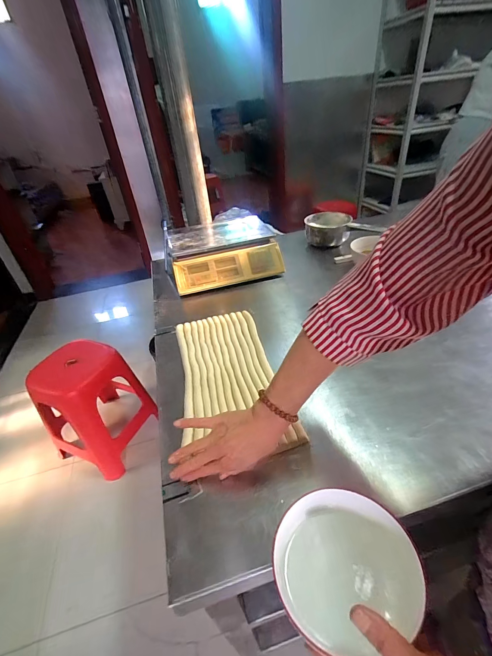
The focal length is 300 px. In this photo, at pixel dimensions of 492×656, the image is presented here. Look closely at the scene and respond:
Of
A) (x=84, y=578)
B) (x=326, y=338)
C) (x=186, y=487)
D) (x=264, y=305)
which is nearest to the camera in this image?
(x=326, y=338)

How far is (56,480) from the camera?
54.70 inches

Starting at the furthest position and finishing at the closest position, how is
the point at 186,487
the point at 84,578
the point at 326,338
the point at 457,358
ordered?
1. the point at 84,578
2. the point at 457,358
3. the point at 186,487
4. the point at 326,338

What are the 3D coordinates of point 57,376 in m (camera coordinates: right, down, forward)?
(-0.762, 0.195, 1.229)

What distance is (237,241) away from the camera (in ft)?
3.16

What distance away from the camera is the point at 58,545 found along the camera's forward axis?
3.904ft

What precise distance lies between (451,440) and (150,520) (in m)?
1.18

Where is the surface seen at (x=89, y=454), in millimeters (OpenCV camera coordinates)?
(-650, 525, 1269)

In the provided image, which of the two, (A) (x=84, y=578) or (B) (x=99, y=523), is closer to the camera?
(A) (x=84, y=578)

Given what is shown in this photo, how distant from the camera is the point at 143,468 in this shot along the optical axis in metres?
1.39

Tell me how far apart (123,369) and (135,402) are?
1.566ft

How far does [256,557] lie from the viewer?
0.38m

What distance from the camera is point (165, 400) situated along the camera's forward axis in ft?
2.03

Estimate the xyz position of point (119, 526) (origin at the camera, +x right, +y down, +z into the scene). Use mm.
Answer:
(-505, 791, 1213)

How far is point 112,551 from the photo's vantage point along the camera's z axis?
1.15m

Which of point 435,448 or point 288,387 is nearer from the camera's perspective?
point 288,387

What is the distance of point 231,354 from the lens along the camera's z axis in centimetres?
67.1

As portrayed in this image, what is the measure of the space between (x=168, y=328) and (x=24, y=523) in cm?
118.3

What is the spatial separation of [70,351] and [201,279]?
742 mm

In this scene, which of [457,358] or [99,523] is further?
[99,523]

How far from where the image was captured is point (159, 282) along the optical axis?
3.374 feet

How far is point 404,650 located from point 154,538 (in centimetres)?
117.7

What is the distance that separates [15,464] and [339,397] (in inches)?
64.12
